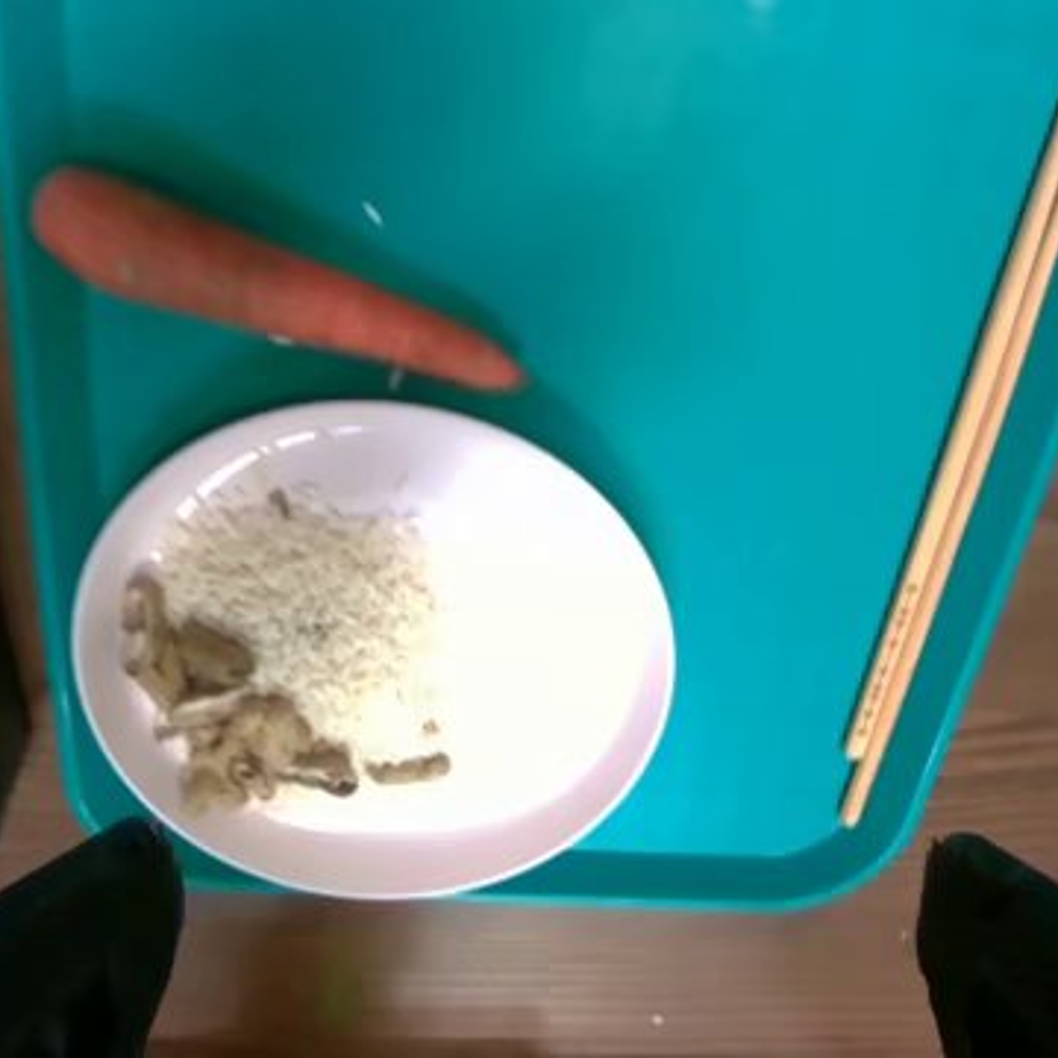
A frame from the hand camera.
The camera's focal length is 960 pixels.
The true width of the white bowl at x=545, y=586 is 7in.
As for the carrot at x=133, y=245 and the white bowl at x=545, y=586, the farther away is the white bowl.
